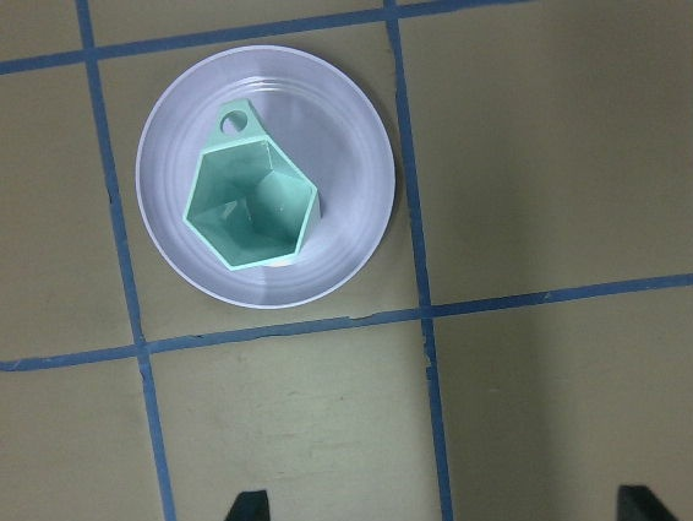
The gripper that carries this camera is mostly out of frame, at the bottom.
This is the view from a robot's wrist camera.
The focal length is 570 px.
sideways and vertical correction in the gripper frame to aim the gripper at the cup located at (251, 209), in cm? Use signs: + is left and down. (13.1, -9.4)
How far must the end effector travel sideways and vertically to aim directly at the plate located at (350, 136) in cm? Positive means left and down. (5.0, -15.0)
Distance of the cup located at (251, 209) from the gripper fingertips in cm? 35.1
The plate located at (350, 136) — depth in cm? 45.1
